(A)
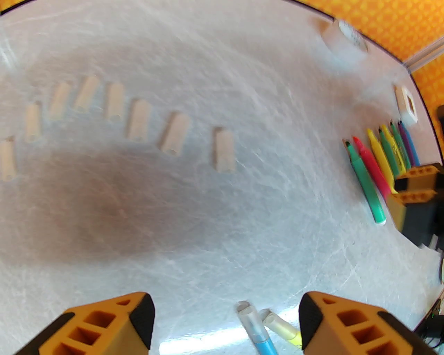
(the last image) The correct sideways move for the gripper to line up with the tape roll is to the right.
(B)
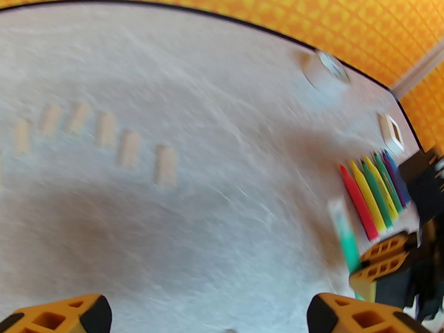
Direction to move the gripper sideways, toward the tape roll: right.
